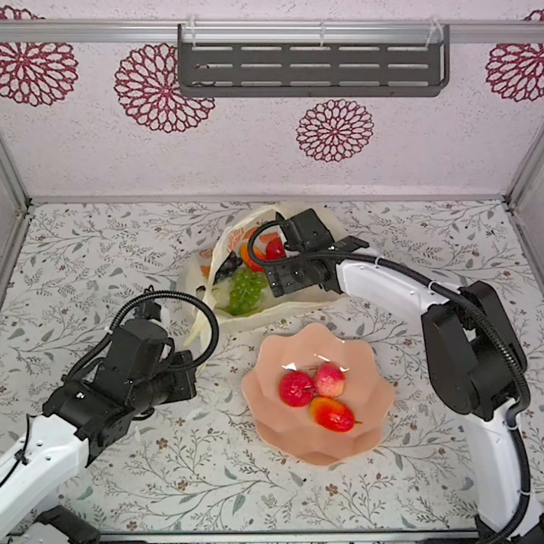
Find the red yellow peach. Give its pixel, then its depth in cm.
(331, 380), 88.5 cm
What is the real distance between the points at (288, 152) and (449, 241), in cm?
40.9
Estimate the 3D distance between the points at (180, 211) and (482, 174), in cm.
72.1
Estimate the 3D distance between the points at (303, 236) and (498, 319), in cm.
31.6
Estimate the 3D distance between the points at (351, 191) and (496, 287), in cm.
39.3
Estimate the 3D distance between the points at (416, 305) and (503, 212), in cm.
75.0
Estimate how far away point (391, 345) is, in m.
0.997
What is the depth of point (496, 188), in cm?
127.1
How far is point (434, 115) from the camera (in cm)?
111.3
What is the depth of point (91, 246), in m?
1.153
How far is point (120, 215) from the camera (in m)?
1.207
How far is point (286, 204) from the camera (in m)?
0.902
